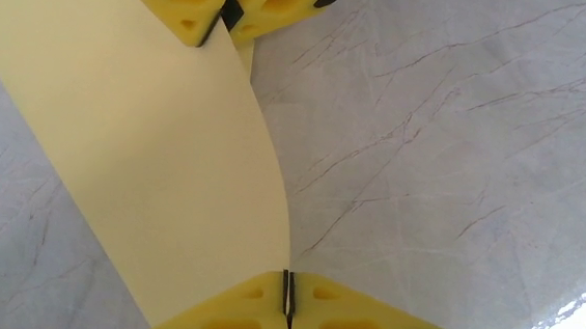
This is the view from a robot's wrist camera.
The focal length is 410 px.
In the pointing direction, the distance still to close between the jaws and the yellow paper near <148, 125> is 7.6 centimetres.
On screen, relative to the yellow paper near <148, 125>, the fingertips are lower.
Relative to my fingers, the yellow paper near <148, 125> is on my left.
